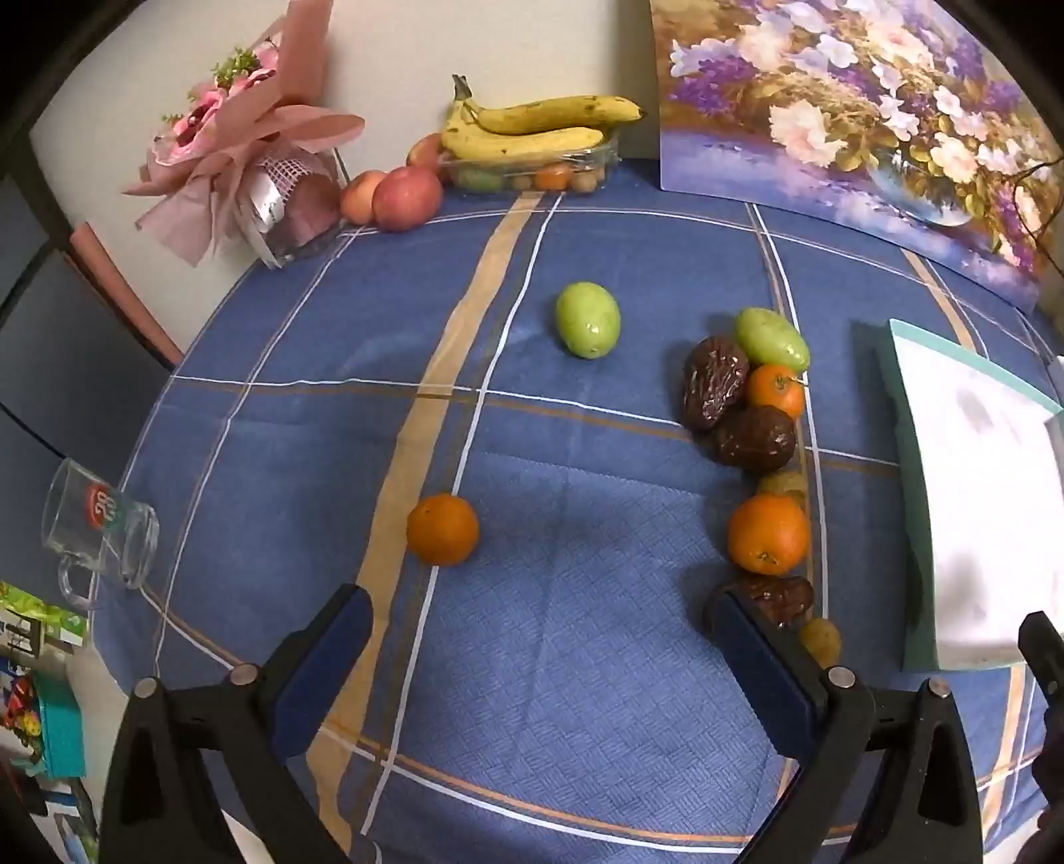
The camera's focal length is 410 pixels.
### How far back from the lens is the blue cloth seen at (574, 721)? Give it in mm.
157mm

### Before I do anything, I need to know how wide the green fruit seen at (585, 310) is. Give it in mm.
38mm

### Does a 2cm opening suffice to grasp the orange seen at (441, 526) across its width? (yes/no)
No

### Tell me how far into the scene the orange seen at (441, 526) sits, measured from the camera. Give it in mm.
182mm

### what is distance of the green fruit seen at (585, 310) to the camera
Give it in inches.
8.7in

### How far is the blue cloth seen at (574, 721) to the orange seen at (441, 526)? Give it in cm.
10.9cm

